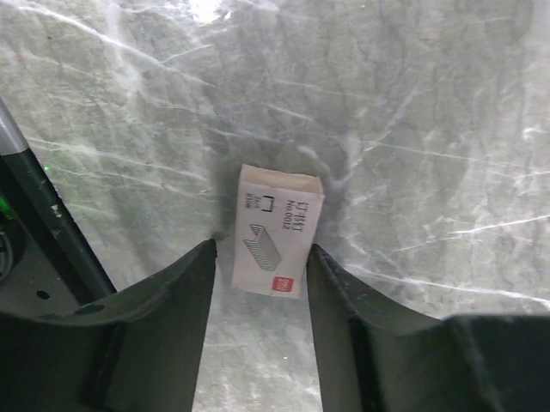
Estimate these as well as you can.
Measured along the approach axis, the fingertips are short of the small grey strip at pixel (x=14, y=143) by 1.9 centimetres.
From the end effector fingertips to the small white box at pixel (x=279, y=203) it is 3.4 centimetres.
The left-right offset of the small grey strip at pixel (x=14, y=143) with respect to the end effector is 9.5 centimetres left.
